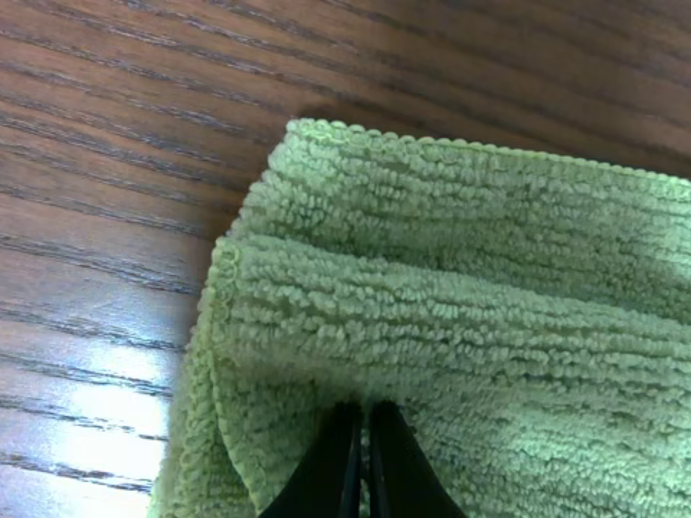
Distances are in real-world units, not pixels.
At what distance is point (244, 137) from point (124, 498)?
7.5 cm

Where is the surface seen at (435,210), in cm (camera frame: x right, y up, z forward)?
(1.7, 0.9, 9.0)

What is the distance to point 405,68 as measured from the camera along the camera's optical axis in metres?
0.09

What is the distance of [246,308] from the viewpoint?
8.3 cm

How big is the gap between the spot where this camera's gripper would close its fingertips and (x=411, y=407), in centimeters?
1.2

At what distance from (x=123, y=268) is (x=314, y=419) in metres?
0.05

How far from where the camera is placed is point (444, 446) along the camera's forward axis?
0.311 ft

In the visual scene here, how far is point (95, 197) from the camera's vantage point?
0.280 ft

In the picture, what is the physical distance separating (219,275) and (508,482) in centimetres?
7.4

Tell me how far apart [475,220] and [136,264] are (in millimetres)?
65

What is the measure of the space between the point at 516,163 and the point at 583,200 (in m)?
0.02

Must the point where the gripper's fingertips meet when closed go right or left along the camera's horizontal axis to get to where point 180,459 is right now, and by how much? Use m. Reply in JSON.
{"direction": "left", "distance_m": 0.033}

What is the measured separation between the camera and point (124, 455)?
9.3cm

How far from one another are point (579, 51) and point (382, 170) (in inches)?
1.87

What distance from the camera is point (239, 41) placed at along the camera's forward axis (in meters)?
0.08

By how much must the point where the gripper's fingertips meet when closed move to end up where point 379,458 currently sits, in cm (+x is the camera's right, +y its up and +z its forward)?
(0.3, 0.4, -2.6)

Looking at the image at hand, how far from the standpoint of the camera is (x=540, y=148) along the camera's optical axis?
0.09 m

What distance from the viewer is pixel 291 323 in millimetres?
84

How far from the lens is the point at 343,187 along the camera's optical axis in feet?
0.28

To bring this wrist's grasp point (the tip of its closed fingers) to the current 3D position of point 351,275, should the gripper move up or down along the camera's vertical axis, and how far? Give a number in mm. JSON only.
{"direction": "up", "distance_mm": 31}

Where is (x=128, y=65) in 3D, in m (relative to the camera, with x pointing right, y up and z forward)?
(-0.038, 0.034, 0.083)

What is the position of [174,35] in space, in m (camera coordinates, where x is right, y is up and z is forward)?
(-0.030, 0.039, 0.083)
